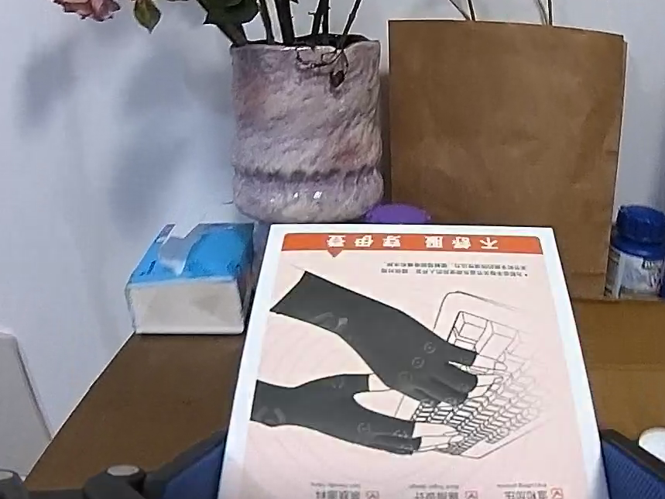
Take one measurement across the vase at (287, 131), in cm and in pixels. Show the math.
Physical size ~ 11.9 cm
Edge pixels: (236, 133), (380, 130)
Size in pixels = sqrt((380 - 236)**2 + (133 - 130)**2) = 144 px
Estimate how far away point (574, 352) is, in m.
0.15
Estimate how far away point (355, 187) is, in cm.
46.7
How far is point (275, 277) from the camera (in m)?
0.16
